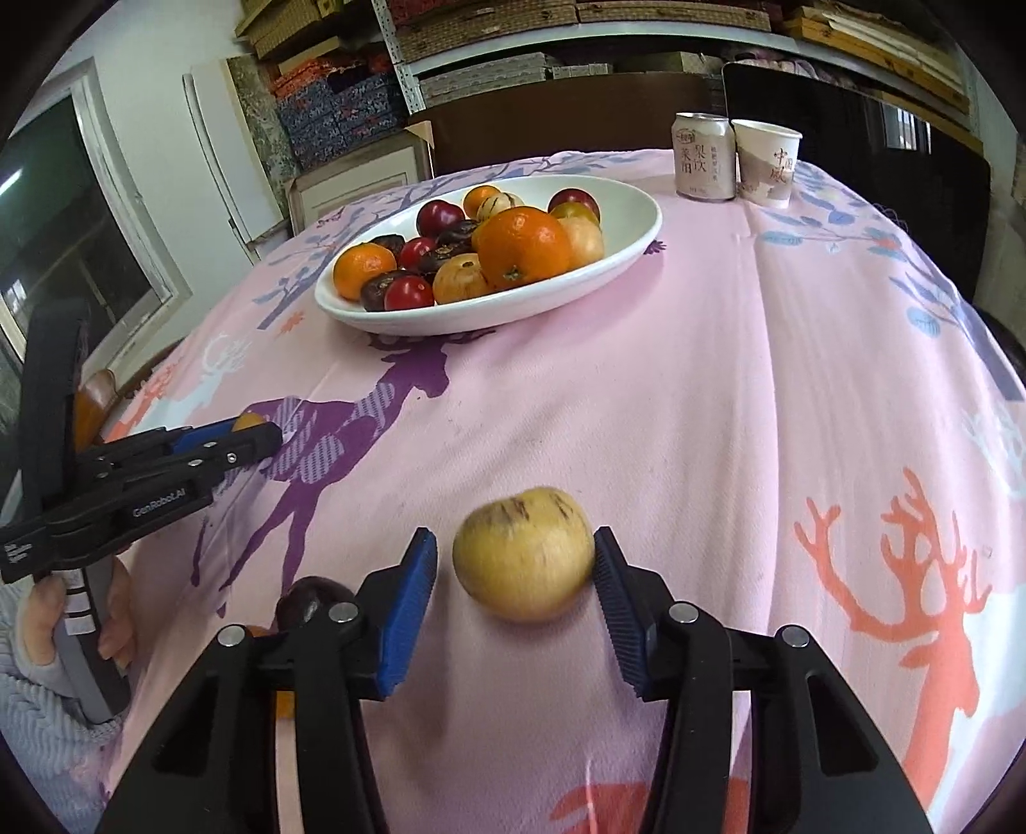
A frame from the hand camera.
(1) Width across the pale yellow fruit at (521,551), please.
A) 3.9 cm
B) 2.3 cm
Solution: A
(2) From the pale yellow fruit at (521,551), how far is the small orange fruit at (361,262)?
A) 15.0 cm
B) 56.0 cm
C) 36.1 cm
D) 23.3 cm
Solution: D
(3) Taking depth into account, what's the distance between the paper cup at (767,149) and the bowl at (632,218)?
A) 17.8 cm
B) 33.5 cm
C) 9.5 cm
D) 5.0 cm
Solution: A
